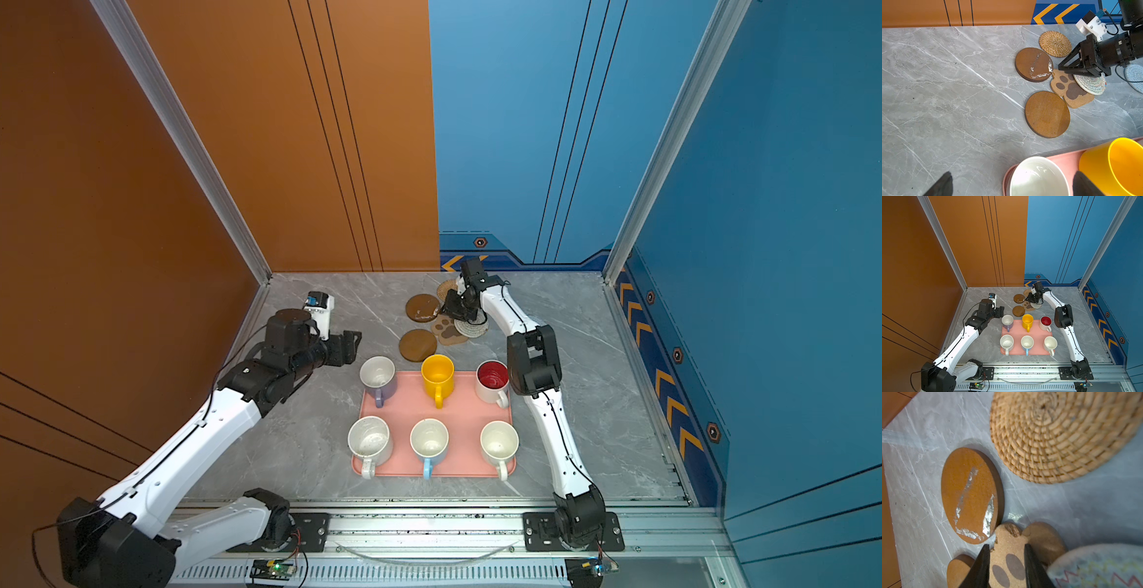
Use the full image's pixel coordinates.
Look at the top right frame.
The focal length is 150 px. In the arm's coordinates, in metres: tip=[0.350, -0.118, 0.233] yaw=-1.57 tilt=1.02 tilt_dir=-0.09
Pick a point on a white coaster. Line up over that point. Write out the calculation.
White coaster: at (1091, 84)
Spot straight below the gripper: (994, 190)
Error right in the image ≈ 0.249 m
Error up in the image ≈ 0.230 m
Image right, in the arm's axes = (cos(yaw), sin(yaw)) = (cos(-1.57), sin(-1.57)) = (0.001, -1.000)
Image up, in the arm's axes = (-sin(yaw), cos(yaw)) = (1.000, 0.001)
Move = error right × image right + error up × image up = 0.249 × (0.001, -1.000) + 0.230 × (1.000, 0.001) = (0.230, -0.249) m
Target = tip + move = (0.350, -0.118) + (0.230, -0.249) = (0.580, -0.367) m
Distance to move = √(0.230² + (-0.249)²) = 0.339 m
Lined up already (within 0.02 m)? 0.339 ≥ 0.02, so no
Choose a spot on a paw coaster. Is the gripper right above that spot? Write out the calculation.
Paw coaster: at (1069, 89)
Spot straight below the gripper: (994, 190)
Error right in the image ≈ 0.184 m
Error up in the image ≈ 0.215 m
Image right, in the arm's axes = (cos(yaw), sin(yaw)) = (cos(-1.57), sin(-1.57)) = (0.001, -1.000)
Image up, in the arm's axes = (-sin(yaw), cos(yaw)) = (1.000, 0.001)
Move = error right × image right + error up × image up = 0.184 × (0.001, -1.000) + 0.215 × (1.000, 0.001) = (0.215, -0.184) m
Target = tip + move = (0.350, -0.118) + (0.215, -0.184) = (0.565, -0.302) m
Distance to move = √(0.215² + (-0.184)²) = 0.283 m
Lined up (within 0.02 m)? 0.283 ≥ 0.02, so no
